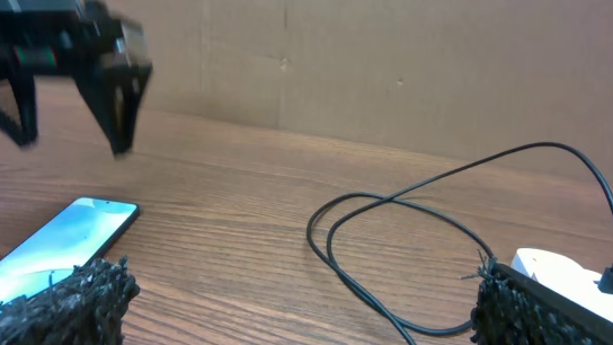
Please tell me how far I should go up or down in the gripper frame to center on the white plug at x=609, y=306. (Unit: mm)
The gripper should go 147 mm down.

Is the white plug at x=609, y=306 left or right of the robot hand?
Going by the photo, right.

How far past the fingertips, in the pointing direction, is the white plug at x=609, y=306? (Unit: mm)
Roughly 125 mm ahead of the tips.

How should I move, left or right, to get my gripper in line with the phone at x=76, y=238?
Looks like left.

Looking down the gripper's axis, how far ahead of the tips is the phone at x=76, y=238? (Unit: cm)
Still 21.0 cm.

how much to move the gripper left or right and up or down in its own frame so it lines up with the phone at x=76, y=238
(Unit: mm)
Shift 225 mm left and 156 mm down.

